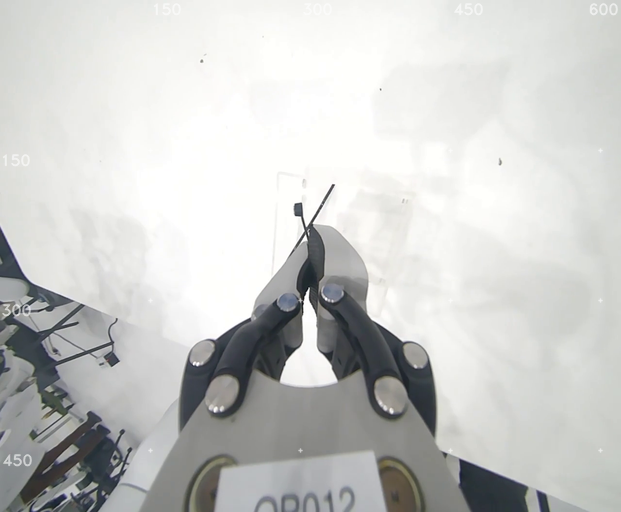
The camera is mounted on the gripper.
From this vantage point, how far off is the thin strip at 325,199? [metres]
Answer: 0.181 m
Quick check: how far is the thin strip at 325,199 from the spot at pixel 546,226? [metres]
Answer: 0.151 m
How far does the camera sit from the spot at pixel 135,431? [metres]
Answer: 2.721 m
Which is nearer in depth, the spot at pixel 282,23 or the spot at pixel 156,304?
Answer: the spot at pixel 282,23
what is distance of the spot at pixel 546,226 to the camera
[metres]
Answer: 0.146 m
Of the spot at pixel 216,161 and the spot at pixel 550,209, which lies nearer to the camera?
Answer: the spot at pixel 550,209
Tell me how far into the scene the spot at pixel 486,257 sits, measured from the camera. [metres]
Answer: 0.163 m
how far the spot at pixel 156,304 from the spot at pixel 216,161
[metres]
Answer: 0.254 m
